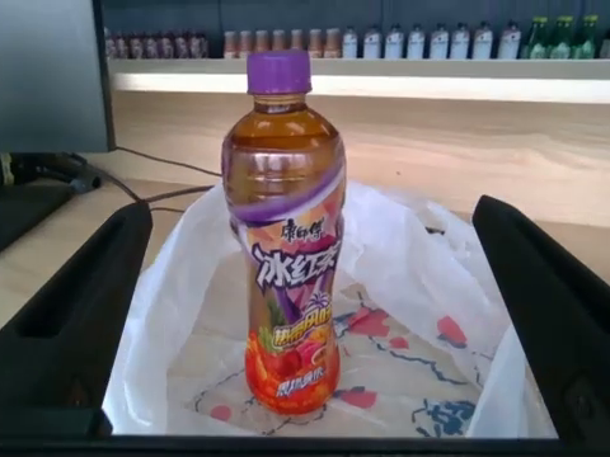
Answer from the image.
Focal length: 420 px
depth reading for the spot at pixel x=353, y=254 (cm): 38
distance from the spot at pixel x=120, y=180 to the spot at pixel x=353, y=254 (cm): 41
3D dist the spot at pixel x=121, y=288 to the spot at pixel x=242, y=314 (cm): 26
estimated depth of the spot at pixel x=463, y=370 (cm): 31
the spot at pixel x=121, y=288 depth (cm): 10
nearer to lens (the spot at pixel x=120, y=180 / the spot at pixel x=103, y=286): spot at pixel x=103, y=286
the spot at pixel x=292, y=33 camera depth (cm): 166
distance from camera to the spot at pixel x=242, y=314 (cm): 35
